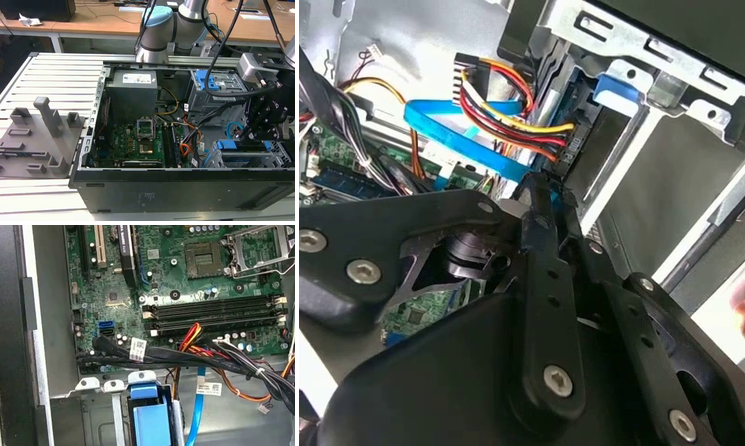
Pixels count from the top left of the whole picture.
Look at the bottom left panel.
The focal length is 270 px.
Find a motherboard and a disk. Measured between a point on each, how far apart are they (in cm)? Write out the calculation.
Motherboard: pixel (209, 276), depth ≈ 31.0 cm
Disk: pixel (150, 425), depth ≈ 16.7 cm
Gap across the image ≈ 15.9 cm
Depth gap = 31.0 − 16.7 = 14.3 cm
Total distance = √(gap across the image² + depth gap²) = √(15.9² + 14.3²) = 21.4 cm
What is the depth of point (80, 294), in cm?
31.1
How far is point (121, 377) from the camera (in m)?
0.32
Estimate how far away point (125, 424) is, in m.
0.17
